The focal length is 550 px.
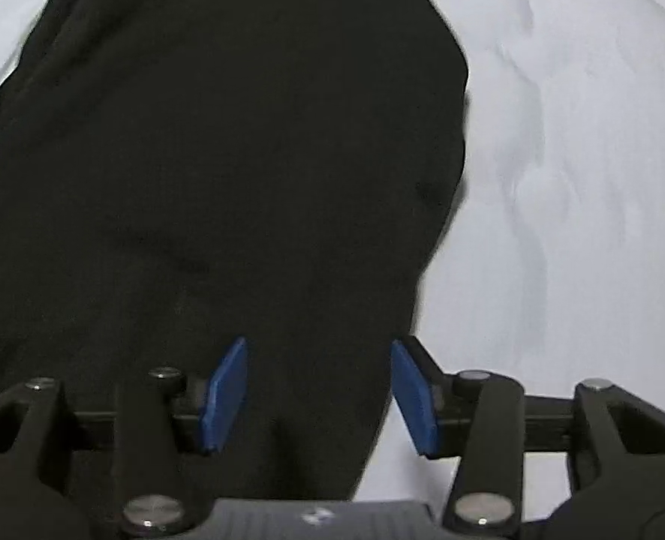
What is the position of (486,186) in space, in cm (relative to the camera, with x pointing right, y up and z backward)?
(8.5, 4.5, -29.9)

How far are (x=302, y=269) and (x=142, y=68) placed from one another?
0.552 feet

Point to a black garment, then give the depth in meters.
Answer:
[195, 190], 0.280 meters

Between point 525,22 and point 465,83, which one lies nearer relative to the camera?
point 465,83

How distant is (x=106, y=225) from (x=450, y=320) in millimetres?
179

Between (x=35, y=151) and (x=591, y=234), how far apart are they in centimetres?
32.1

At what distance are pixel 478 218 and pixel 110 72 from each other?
0.238m

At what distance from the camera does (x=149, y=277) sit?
0.858 ft

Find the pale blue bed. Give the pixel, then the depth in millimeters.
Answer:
(630, 158), 303 millimeters

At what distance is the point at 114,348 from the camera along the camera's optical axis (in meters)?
0.245

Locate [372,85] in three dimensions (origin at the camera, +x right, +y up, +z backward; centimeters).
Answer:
(2.2, 10.1, -29.7)

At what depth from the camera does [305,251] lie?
0.269 metres

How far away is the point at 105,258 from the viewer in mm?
264

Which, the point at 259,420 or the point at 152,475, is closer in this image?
the point at 152,475

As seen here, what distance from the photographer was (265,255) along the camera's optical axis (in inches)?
10.57

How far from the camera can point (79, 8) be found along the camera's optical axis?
13.73 inches

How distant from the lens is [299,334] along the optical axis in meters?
0.255

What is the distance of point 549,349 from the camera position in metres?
0.259

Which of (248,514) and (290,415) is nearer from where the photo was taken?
(248,514)
